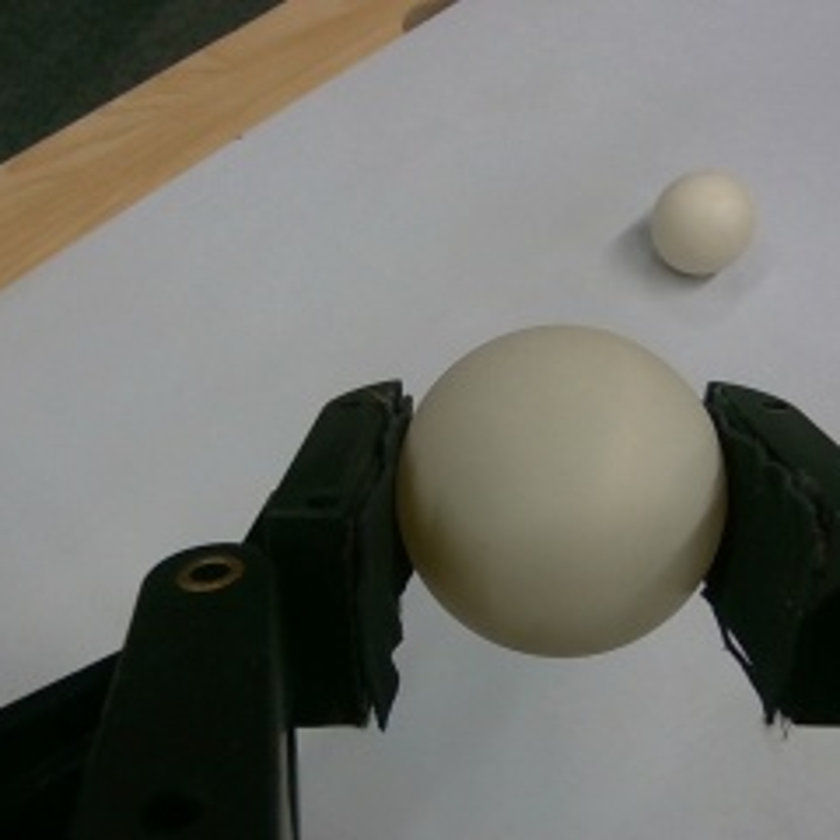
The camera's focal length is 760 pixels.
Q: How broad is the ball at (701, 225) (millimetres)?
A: 38 mm.
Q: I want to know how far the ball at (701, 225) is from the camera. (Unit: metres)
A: 0.29 m.
